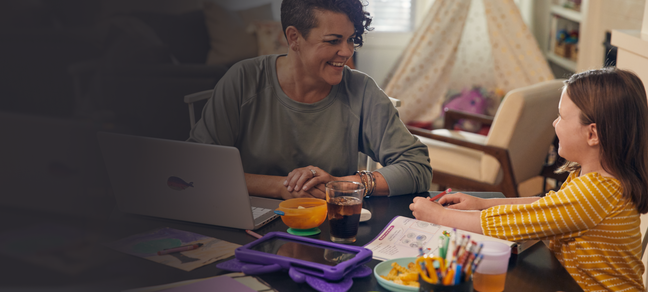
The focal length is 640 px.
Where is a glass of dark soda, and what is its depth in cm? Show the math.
Pixel: (344, 210)
Edges: (343, 243), (345, 181)
Size in pixels = √((345 − 343)² + (243 − 181)²) = 62 px
Actual size ≈ 11.8 cm
Distance from the camera = focal length × actual size / size in pixels = 640 × 11.8 / 62 = 121.8 cm
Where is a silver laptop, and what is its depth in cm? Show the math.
Pixel: (183, 181)
Edges: (104, 157), (277, 216)
Size in pixels = √((277 − 104)² + (216 − 157)²) = 183 px
Actual size ≈ 36.0 cm
Distance from the camera = focal length × actual size / size in pixels = 640 × 36.0 / 183 = 125.9 cm
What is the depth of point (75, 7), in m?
0.67
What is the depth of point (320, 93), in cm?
170.3
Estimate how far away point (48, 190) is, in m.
0.67
